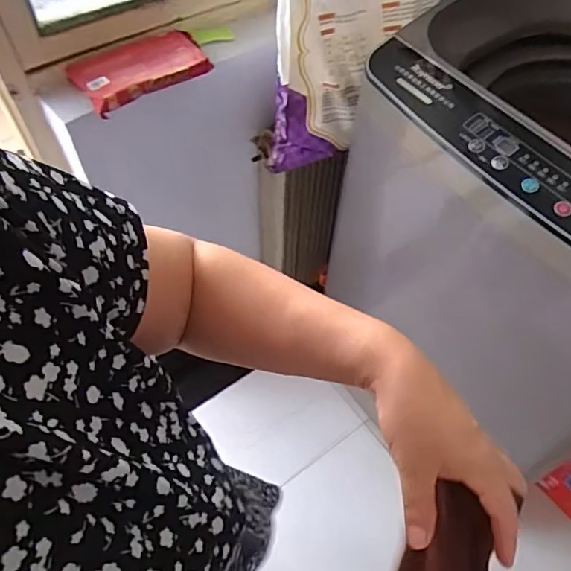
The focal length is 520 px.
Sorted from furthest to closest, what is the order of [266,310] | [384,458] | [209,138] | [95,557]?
1. [384,458]
2. [209,138]
3. [266,310]
4. [95,557]

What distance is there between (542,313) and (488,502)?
999 mm

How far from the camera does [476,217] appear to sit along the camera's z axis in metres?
1.177

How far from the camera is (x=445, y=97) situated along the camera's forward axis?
2.387 feet

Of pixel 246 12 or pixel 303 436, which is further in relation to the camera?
pixel 303 436

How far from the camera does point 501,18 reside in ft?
2.812

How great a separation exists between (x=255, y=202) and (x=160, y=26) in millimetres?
433

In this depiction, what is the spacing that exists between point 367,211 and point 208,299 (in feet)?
3.130

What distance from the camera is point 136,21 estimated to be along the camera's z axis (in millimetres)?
833

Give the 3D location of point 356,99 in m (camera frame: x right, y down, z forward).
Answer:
(0.120, -0.316, 0.890)

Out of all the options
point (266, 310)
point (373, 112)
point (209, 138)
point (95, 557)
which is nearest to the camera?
point (95, 557)

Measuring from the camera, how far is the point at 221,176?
1.149 metres

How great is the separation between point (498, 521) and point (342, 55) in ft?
2.381

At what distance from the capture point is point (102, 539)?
234 millimetres

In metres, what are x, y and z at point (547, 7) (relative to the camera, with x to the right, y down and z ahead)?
(0.441, -0.468, 0.872)

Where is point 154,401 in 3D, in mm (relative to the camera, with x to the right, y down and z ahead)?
(-77, 68, 309)

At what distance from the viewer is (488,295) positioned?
127.9 cm

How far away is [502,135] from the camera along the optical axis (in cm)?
67.7

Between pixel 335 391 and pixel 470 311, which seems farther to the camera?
pixel 335 391

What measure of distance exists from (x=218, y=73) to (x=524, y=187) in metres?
0.549

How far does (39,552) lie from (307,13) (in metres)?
0.770

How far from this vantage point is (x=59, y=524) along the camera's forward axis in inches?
8.57

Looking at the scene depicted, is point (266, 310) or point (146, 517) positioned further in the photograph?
point (266, 310)
